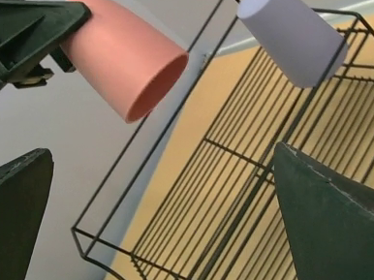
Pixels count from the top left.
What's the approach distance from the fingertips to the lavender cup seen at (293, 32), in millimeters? 262 mm
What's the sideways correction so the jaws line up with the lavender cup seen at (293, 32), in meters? Right: 0.14 m
